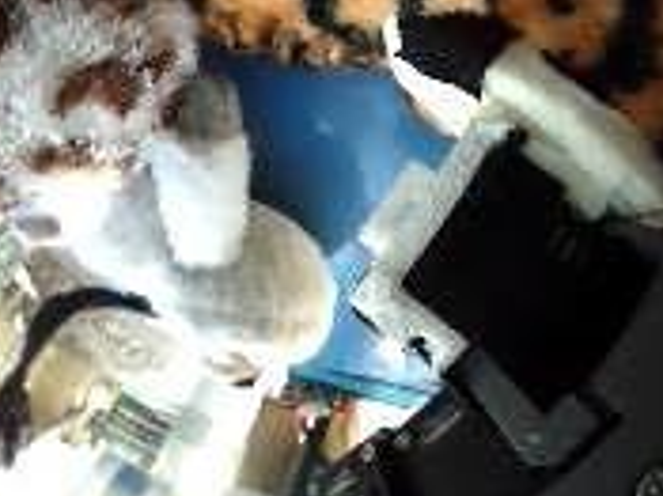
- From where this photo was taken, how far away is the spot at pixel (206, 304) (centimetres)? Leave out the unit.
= 8.7
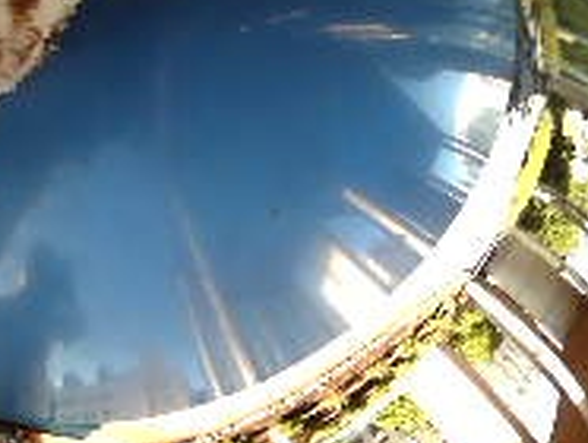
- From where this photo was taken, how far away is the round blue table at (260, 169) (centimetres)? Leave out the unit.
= 10.9
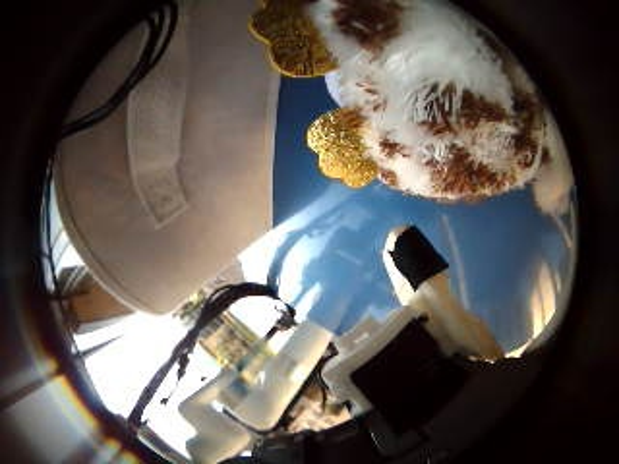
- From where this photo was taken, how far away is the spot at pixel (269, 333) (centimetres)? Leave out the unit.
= 72.1
